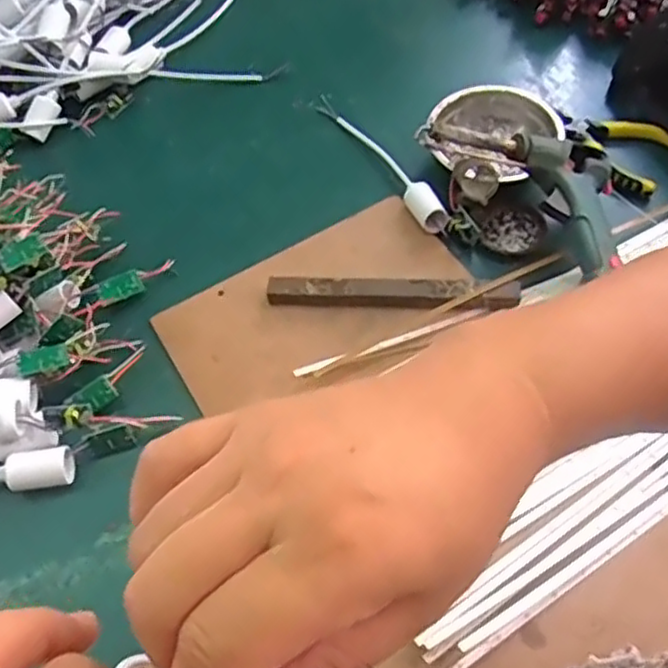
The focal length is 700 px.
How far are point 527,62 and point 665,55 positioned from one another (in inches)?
5.68

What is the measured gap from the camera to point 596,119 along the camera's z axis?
70.2cm

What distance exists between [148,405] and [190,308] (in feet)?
0.322

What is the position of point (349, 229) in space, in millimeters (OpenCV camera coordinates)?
(15, -98, 652)

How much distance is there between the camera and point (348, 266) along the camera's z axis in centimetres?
64.7

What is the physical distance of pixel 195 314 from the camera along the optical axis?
2.032ft

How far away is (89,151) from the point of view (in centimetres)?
74.2

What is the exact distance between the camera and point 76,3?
73.9cm

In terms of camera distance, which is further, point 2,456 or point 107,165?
point 107,165

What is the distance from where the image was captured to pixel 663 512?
497mm

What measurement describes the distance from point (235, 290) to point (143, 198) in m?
0.163

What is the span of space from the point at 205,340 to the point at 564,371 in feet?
1.420

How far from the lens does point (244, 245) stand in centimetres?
66.5

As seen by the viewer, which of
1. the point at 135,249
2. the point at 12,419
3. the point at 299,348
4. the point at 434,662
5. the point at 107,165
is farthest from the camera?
the point at 107,165

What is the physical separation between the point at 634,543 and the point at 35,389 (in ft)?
1.537

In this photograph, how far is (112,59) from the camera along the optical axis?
73.4 centimetres

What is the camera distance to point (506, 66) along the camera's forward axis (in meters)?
0.778

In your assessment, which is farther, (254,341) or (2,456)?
(254,341)

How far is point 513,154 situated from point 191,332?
318mm

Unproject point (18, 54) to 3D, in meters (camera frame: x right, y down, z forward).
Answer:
(-0.320, -0.284, 0.706)

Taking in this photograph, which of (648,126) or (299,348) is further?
(648,126)

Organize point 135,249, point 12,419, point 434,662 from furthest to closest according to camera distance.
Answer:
point 135,249
point 12,419
point 434,662

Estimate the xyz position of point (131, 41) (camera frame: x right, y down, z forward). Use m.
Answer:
(-0.234, -0.338, 0.801)
